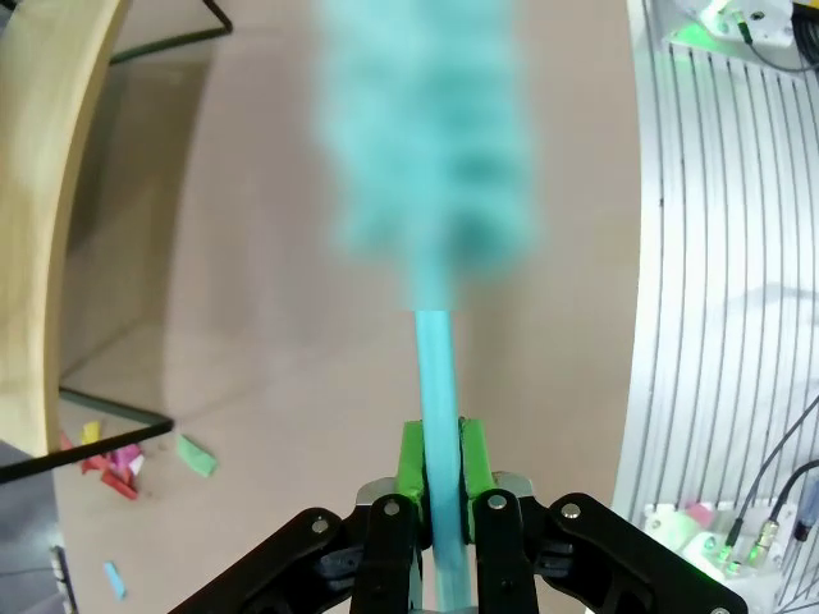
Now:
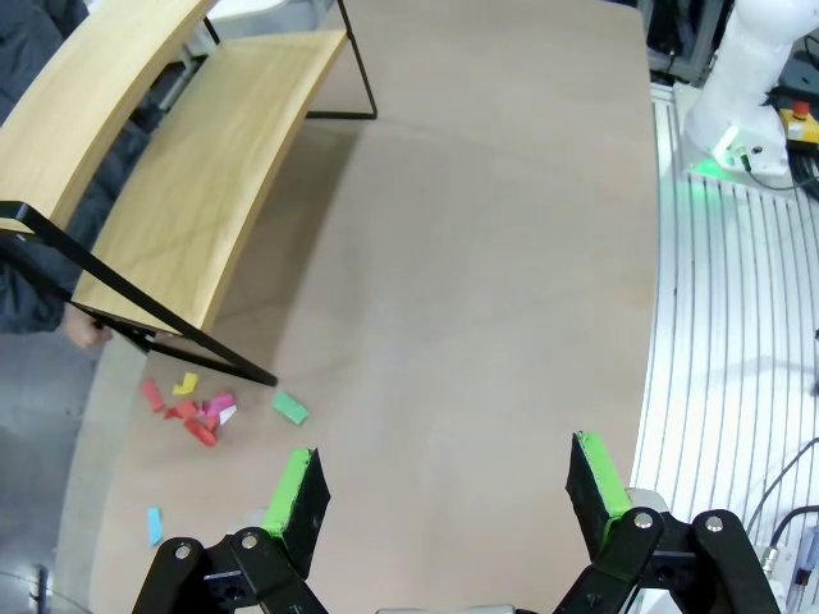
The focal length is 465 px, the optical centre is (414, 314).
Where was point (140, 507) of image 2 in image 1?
[95, 561]
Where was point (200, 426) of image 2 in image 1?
[116, 479]
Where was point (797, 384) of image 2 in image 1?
[808, 316]
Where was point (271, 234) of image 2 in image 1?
[127, 227]
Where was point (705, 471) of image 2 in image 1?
[701, 429]
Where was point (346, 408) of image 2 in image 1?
[255, 449]
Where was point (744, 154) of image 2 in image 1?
[742, 21]
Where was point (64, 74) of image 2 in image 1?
out of view
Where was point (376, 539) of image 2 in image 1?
hidden
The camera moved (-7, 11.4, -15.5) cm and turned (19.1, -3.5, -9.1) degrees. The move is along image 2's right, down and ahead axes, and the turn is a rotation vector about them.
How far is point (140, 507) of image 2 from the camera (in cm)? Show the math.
In image 1: (95, 561)
Lens distortion: too large to triangulate
Depth by eye ≈ 47.4 cm
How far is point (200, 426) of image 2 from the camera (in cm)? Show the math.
In image 1: (116, 479)
Lens distortion: too large to triangulate
Depth by eye ≈ 49.7 cm
